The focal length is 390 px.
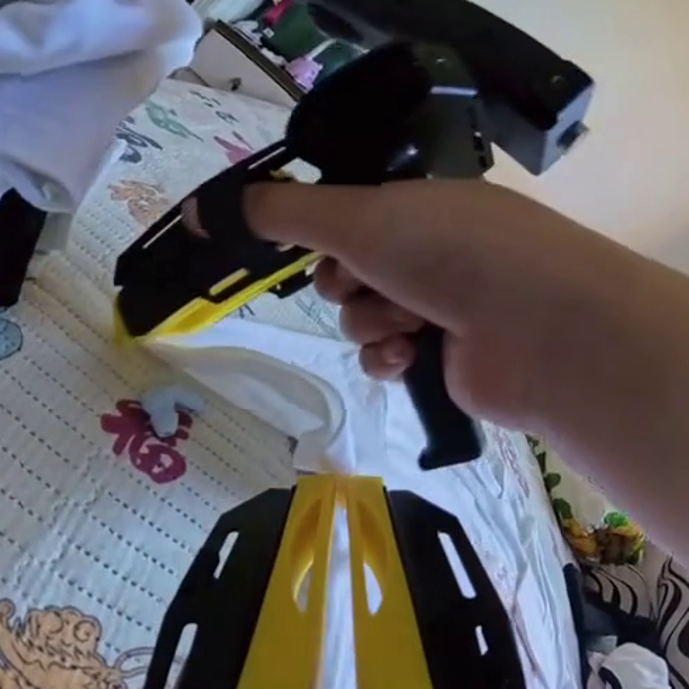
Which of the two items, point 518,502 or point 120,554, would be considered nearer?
point 120,554

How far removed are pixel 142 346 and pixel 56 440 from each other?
2.92 inches

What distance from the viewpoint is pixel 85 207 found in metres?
0.220

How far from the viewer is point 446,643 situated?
0.187 ft

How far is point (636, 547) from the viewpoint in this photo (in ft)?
3.151

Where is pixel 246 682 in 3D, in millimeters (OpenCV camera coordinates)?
(-17, 56, 48)

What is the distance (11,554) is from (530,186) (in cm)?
213.7

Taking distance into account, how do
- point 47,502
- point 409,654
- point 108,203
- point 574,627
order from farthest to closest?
point 574,627 > point 108,203 > point 47,502 > point 409,654

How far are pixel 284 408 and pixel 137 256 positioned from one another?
0.118 meters

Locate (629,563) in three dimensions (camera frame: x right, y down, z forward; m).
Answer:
(1.033, 0.687, 1.027)

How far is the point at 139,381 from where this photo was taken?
0.594 ft

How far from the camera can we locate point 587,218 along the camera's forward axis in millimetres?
1823

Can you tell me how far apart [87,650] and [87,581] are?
2.5cm

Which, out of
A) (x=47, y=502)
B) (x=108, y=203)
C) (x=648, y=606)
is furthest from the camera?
(x=648, y=606)

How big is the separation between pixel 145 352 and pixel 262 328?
103 millimetres

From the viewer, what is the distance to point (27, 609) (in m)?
0.083

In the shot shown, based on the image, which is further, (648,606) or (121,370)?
(648,606)

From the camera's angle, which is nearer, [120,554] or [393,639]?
[393,639]

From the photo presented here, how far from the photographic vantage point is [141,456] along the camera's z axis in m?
0.157

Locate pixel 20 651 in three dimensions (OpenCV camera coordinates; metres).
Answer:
(-0.106, 0.087, 0.072)

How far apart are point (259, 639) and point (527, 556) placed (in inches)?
23.46

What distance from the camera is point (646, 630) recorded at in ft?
1.987

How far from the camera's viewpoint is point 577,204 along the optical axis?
180.3cm
